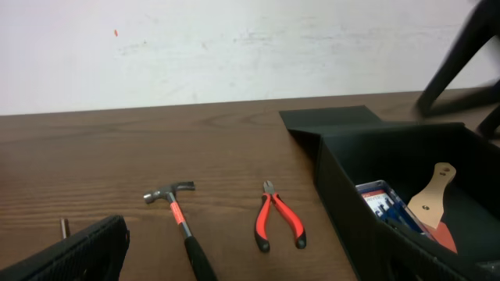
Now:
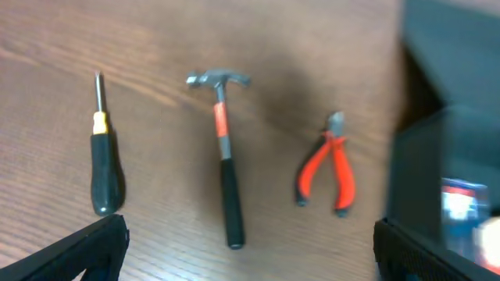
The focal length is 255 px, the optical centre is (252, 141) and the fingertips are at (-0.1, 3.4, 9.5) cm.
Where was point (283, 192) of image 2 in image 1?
[248, 250]
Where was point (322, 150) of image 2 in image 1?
[266, 204]
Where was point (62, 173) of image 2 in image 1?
out of view
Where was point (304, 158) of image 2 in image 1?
[256, 216]
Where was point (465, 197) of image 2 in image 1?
[379, 195]
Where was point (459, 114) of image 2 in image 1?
[329, 139]
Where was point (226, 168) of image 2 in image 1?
[190, 243]
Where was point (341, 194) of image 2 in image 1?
[295, 227]
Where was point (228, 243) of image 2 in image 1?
out of view
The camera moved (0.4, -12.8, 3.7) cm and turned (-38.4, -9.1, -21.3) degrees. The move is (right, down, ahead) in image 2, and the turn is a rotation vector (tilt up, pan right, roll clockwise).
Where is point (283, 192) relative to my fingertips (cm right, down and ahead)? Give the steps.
Same point in image 1: (248, 250)
Lens distortion: small
Without the rotation = (248, 250) rotated by (38.4, 9.1, 21.3) degrees = (283, 74)
Parallax in y = 74 − 192 = -118 px
Pixels from centre = 74 − 141 = -67 px
Depth = (focal length × move down − pixels from centre × move ahead) / parallax = (255 × (-12.8) − (-67) × 3.7) / (-118) = (-3264 − (-247.9)) / (-118) = -3016.1 / (-118) = 25.6 cm
Right of the camera = (x − centre x) × depth / focal length = (283 − 252) × 25.6 / 255 = 3.1 cm
Down from the camera = (y − centre y) × depth / focal length = (192 − 141) × 25.6 / 255 = 5.1 cm
From the fingertips = (right, down, depth) − fingertips = (3.1, 5.1, 25.6) − (-0.1, 3.4, 9.5) = (3.2, 1.7, 16.1) cm
Is that point where the fingertips would close? no
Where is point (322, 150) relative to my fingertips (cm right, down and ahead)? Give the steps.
Same point in image 1: (266, 204)
Lens distortion: small
Without the rotation = (266, 204) rotated by (38.4, 9.1, 21.3) degrees = (318, 38)
Parallax in y = 38 − 150 = -112 px
Pixels from centre = 38 − 141 = -103 px
Depth = (focal length × move down − pixels from centre × move ahead) / parallax = (255 × (-12.8) − (-103) × 3.7) / (-112) = (-3264 − (-381.1)) / (-112) = -2882.9 / (-112) = 25.7 cm
Right of the camera = (x − centre x) × depth / focal length = (322 − 252) × 25.7 / 255 = 7.1 cm
Down from the camera = (y − centre y) × depth / focal length = (150 − 141) × 25.7 / 255 = 0.9 cm
From the fingertips = (right, down, depth) − fingertips = (7.1, 0.9, 25.7) − (-0.1, 3.4, 9.5) = (7.2, -2.5, 16.2) cm
Is that point where the fingertips would close? no
